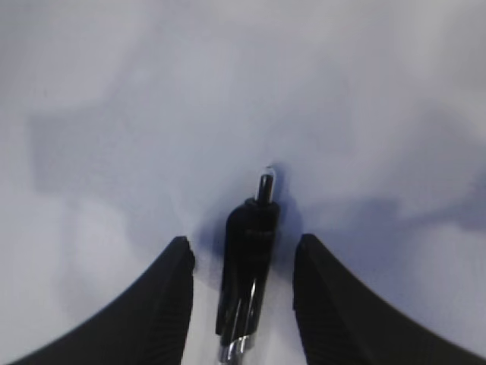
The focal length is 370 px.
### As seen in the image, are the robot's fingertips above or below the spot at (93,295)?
above

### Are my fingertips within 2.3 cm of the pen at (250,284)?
yes

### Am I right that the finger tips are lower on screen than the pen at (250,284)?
no

